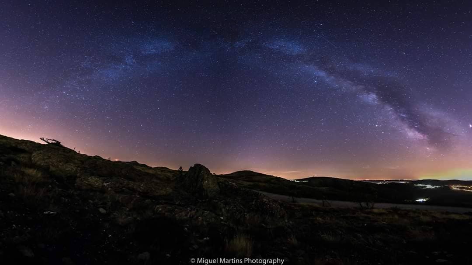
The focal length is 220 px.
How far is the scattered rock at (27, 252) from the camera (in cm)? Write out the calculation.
Edges: (19, 249), (34, 254)
Physical span ≈ 36.5 cm
Span in pixels = √((34 - 19)² + (254 - 249)²) = 16 px
Depth = focal length × physical span / span in pixels = 220 × 36.5 / 16 = 501.9 cm
